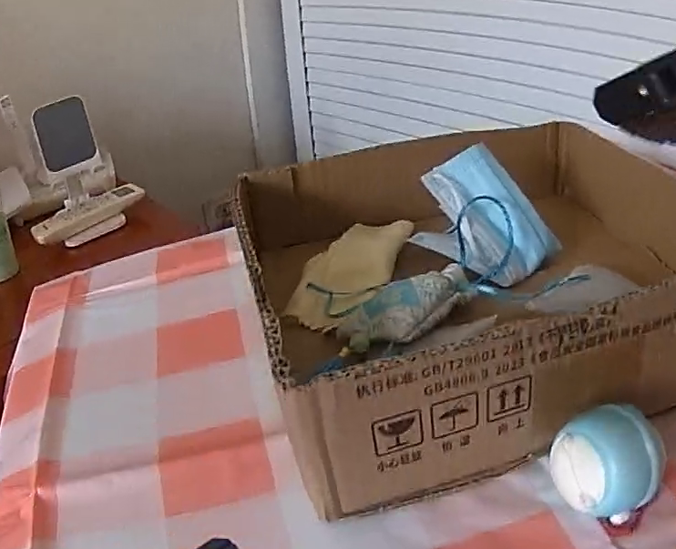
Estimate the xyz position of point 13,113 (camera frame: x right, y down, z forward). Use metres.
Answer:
(-0.422, -0.218, 0.789)

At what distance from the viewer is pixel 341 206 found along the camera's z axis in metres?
0.481

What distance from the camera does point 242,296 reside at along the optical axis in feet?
1.505

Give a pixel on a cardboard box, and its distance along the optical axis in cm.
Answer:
(542, 367), 26.4 cm

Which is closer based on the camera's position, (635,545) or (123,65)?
(635,545)

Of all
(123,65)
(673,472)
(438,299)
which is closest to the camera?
(673,472)

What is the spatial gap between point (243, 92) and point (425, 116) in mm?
360

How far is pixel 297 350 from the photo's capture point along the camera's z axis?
0.359 m

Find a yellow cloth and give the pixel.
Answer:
(351,262)

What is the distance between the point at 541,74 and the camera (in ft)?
2.287

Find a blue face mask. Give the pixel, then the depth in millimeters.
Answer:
[492, 217], 400 millimeters

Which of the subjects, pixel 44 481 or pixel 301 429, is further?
pixel 44 481

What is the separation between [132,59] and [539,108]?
1.981 ft

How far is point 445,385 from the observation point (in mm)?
254

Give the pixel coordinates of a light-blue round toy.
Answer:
(606,458)

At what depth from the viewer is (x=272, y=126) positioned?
3.724ft

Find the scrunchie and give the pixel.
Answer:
[670, 126]

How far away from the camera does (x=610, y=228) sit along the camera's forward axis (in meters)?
0.451

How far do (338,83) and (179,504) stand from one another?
2.672 feet

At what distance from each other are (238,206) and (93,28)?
67.2 centimetres

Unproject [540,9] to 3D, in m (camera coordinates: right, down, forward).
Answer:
(0.202, -0.290, 0.664)

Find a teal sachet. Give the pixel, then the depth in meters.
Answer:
[405, 312], 0.327 meters

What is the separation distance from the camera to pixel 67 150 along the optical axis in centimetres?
72.1
